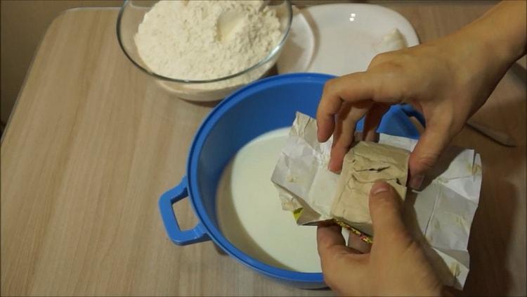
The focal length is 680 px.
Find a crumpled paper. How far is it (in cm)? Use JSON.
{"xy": [423, 205], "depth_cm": 46.3}
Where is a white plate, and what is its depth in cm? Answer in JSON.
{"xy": [339, 37], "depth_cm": 62.1}
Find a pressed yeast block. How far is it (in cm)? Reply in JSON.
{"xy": [364, 179], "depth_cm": 45.9}
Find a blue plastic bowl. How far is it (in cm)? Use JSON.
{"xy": [239, 132], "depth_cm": 57.2}
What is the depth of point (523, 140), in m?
0.561
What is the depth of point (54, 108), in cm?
60.6
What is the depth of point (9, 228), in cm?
53.9
